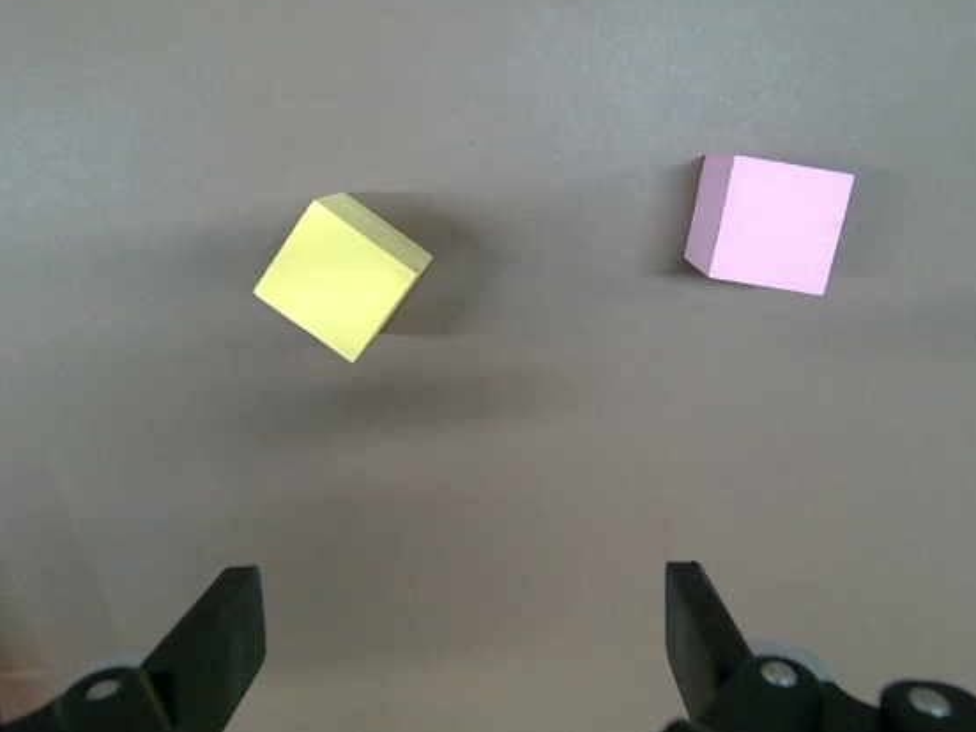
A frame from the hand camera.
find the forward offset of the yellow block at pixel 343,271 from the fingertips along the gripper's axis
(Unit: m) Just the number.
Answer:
0.191
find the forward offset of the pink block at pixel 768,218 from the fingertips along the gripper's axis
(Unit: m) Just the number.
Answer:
0.176
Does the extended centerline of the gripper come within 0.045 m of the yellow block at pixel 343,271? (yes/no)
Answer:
no
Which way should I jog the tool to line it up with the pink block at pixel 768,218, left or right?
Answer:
right
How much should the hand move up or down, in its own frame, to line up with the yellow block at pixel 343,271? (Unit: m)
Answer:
up: 0.064
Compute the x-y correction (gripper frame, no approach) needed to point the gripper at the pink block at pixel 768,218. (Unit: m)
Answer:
right: 0.136, then up: 0.090
